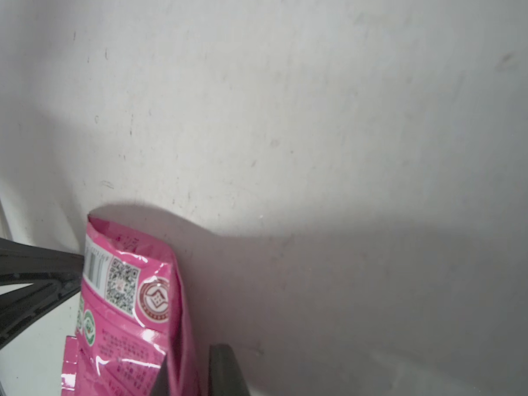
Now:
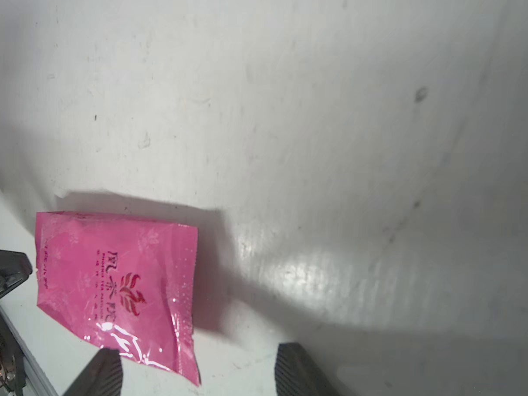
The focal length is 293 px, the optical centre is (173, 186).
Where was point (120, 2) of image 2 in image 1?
[241, 164]
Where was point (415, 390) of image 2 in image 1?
out of view
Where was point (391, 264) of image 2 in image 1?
out of view
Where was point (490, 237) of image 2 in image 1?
out of view
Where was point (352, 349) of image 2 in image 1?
out of view
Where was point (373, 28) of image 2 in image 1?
out of view
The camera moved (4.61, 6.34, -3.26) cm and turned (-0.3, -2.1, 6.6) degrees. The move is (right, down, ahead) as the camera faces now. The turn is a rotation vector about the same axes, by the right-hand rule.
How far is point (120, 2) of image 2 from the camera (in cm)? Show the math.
In image 1: (241, 164)
Lens distortion: small, but non-square pixels can throw off triangulation
Depth by eye ≈ 12.4 cm
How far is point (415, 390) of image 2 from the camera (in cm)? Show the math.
In image 1: out of view, so can't triangulate
Depth by eye ≈ 7.3 cm
